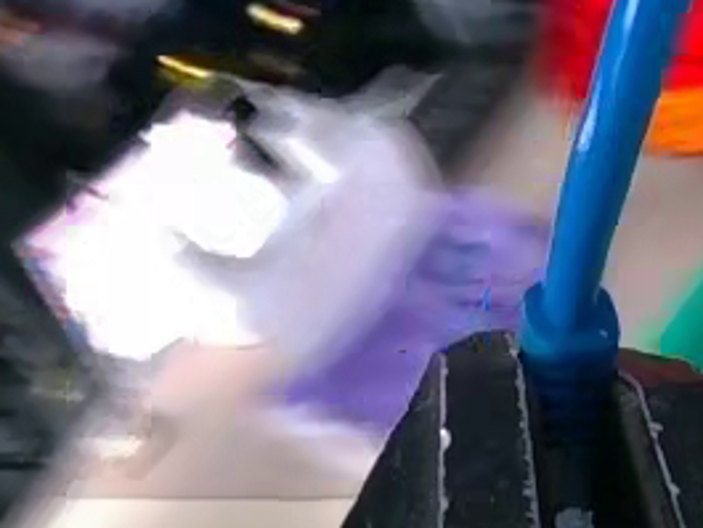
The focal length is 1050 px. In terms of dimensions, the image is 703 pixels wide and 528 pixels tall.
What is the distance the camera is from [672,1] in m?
0.078

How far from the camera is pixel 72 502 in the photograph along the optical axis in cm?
70.6

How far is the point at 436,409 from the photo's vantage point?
0.082m

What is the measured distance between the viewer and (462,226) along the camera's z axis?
17.52 inches

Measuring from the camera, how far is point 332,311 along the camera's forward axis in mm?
402
